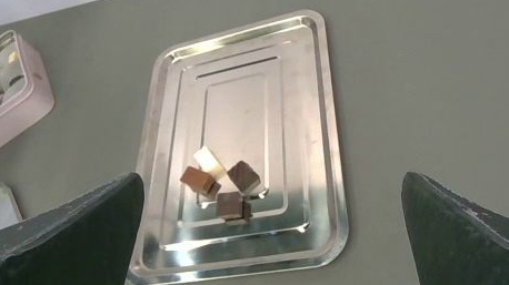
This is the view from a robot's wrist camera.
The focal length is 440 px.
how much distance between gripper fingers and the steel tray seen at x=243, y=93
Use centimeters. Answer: Looks like 42.7 centimetres.
